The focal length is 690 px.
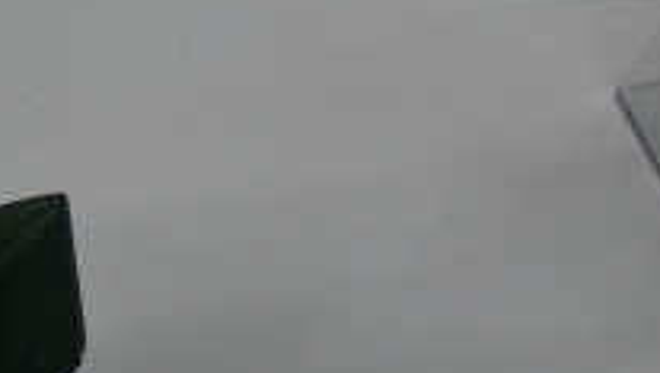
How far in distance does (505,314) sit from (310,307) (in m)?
0.060

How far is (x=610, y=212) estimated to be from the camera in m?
0.233

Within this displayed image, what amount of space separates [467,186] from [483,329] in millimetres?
51

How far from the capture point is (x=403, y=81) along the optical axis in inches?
9.90

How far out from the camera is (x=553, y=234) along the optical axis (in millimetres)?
225

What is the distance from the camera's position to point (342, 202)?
0.221m

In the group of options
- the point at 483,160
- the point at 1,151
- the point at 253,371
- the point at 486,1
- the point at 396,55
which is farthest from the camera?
the point at 486,1

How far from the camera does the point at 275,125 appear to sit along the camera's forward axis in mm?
233

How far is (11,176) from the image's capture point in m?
0.210

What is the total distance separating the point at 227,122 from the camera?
231 mm

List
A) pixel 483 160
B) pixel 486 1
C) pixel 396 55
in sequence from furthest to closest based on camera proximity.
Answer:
1. pixel 486 1
2. pixel 396 55
3. pixel 483 160

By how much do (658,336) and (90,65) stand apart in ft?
0.669

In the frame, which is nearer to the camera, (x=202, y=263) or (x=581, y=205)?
(x=202, y=263)

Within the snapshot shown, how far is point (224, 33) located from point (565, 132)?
0.421 feet

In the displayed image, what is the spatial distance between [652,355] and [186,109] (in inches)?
6.60

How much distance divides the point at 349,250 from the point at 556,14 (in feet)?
0.471

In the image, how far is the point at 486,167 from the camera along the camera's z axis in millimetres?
236

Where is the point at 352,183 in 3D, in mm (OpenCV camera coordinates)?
(8, -1, 225)

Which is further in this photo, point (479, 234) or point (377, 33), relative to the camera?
point (377, 33)

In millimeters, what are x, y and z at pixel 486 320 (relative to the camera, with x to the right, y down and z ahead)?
(48, 41, 206)

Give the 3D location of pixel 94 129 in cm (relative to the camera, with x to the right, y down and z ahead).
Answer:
(-7.4, -1.8, 22.3)

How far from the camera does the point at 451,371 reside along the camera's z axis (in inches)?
7.72
